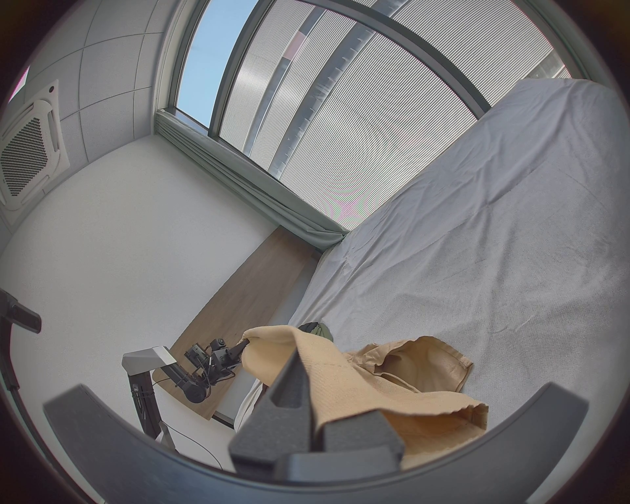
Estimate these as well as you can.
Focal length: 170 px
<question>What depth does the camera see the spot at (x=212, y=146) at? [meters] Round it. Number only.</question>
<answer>1.22</answer>
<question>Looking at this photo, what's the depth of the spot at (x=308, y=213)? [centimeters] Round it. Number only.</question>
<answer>136</answer>
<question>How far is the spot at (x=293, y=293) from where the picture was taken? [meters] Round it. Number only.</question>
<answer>1.26</answer>
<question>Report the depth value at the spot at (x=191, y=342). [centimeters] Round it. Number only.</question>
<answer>76</answer>
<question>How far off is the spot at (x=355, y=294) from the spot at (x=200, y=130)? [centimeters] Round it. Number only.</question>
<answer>206</answer>
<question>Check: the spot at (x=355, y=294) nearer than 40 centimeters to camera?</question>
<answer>No</answer>
